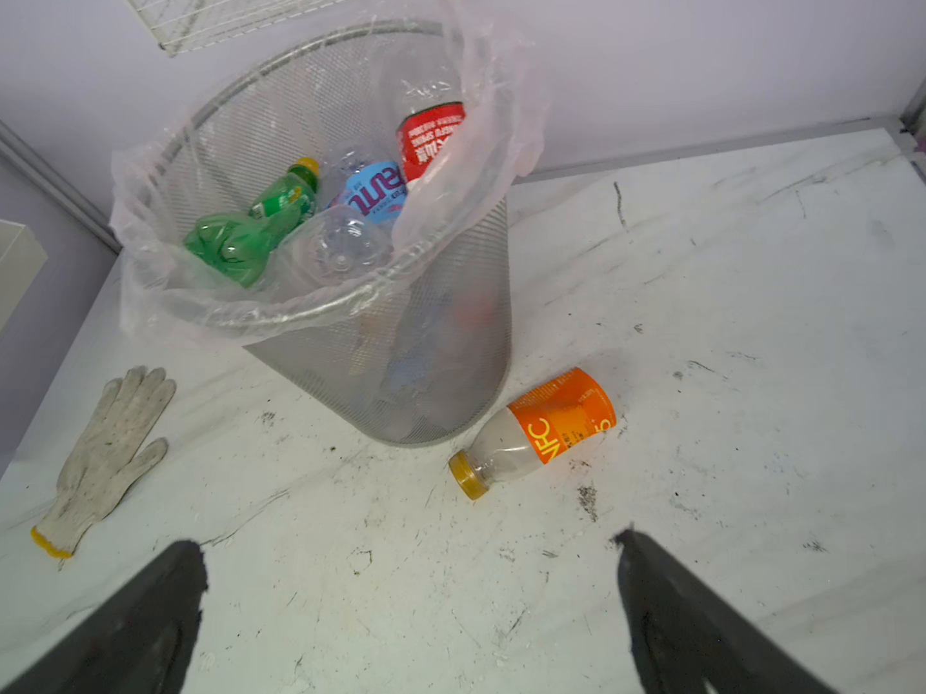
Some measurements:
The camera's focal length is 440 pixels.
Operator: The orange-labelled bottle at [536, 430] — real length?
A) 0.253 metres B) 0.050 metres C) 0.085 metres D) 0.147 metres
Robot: D
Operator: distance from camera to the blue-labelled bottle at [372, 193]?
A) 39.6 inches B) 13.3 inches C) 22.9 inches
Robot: B
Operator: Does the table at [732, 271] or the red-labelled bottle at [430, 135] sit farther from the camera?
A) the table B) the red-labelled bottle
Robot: A
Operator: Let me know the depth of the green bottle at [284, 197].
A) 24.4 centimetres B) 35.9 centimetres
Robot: B
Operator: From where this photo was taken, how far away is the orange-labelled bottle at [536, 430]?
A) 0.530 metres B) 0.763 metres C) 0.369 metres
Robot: C
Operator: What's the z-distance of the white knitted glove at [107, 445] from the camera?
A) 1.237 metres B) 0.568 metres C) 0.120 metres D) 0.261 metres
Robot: B
